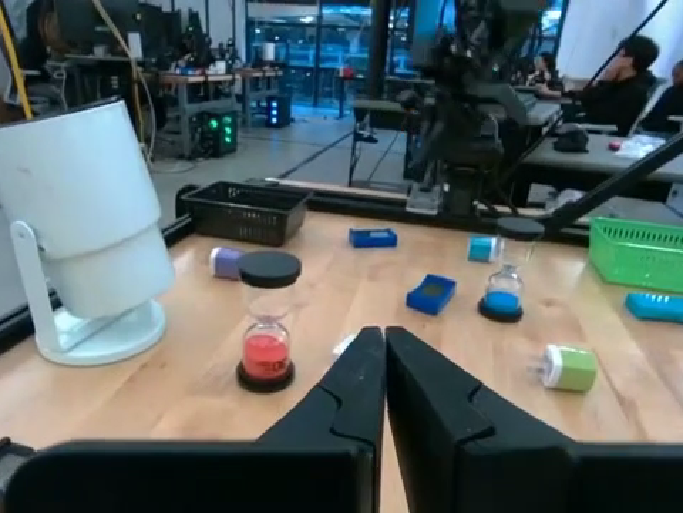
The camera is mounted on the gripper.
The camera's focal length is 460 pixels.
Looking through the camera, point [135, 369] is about 0.358 m away.
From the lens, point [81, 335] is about 0.370 m away.
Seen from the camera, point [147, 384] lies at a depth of 0.343 m.
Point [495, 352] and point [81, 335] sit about 0.353 m from each other.
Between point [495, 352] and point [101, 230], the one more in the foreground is point [101, 230].
